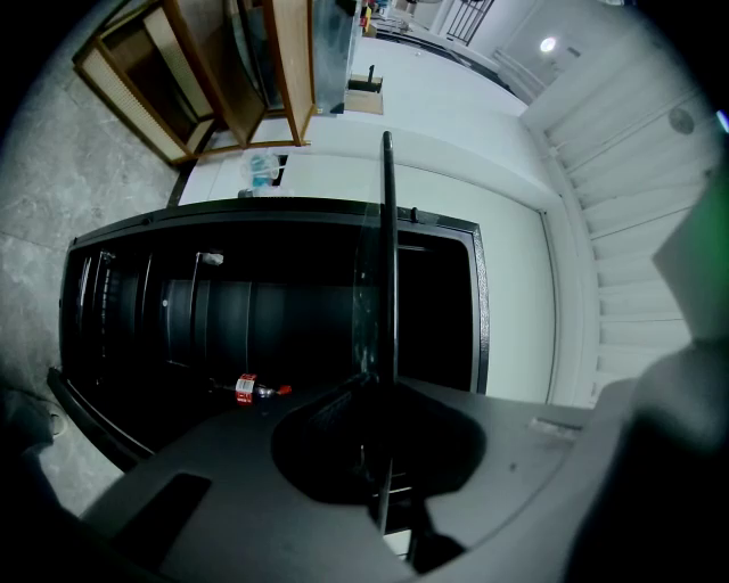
<question>What's the z-distance of pixel [326, 139] from the camera?</question>
<answer>about 70 cm</answer>
<question>Determine the distance from pixel [513, 395] to pixel [240, 310].</question>
<answer>about 154 cm</answer>
<question>How far into the scene is pixel [242, 391], counting from the camera?</question>
<answer>about 23 cm</answer>
<question>How far from the camera would you say pixel [513, 395] is?</question>
<answer>about 84 cm</answer>
<question>Looking at this photo, is pixel [240, 310] or pixel [369, 174] farther from where the picture was taken?</question>
<answer>pixel [369, 174]</answer>
<question>Is it the case that pixel [313, 221] lies farther from the camera than pixel [216, 330]? Return a boolean.</question>
<answer>false</answer>
<question>Compute the norm of the vector from pixel [242, 391] to pixel [326, 139].</question>
<answer>about 105 cm</answer>
<question>Estimate the real-world distance between pixel [216, 330] and pixel [313, 221].</question>
<answer>about 46 cm</answer>
